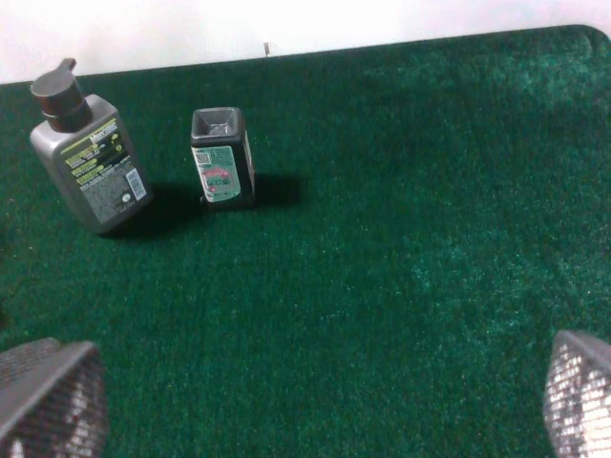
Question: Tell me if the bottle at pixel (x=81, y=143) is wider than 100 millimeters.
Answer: No.

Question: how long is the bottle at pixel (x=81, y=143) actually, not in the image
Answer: Approximately 138 millimeters.

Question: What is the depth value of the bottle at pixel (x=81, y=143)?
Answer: Approximately 441 millimeters.

